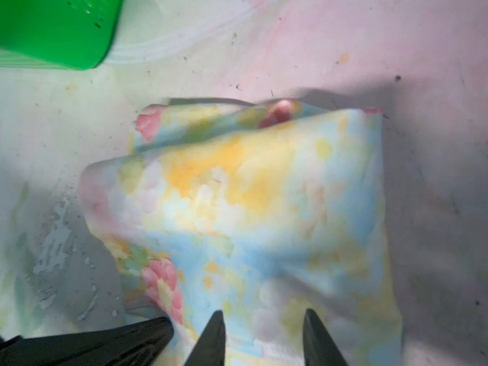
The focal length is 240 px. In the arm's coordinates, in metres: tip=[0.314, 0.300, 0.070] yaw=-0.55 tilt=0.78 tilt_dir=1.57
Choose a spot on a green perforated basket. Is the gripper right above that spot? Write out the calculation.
Green perforated basket: at (50, 12)
Going straight down, the gripper lands at: (276, 308)
Error right in the image: about -0.177 m
Error up in the image: about 0.193 m
Image right, in the arm's axes = (cos(yaw), sin(yaw)) = (cos(-0.55), sin(-0.55)) = (0.853, -0.523)
Image up, in the arm's axes = (-sin(yaw), cos(yaw)) = (0.523, 0.853)
Move = error right * image right + error up * image up = -0.177 * (0.853, -0.523) + 0.193 * (0.523, 0.853) = (-0.050, 0.257) m
Target = tip + move = (0.314, 0.300) + (-0.050, 0.257) = (0.264, 0.557) m
Distance to move = sqrt((-0.050)^2 + 0.257^2) = 0.262 m
Lined up (within 0.02 m)? 0.262 >= 0.02, so no
